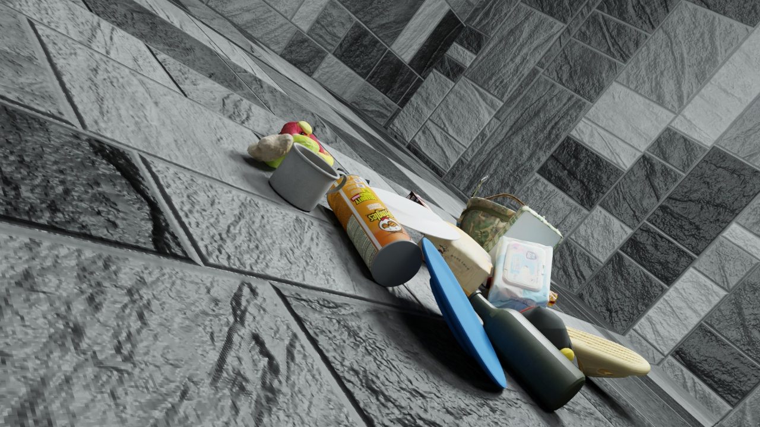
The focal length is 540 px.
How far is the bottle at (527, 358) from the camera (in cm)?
82.9
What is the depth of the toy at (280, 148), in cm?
84.9
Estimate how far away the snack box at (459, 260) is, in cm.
112.3
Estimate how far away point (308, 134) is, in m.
1.05
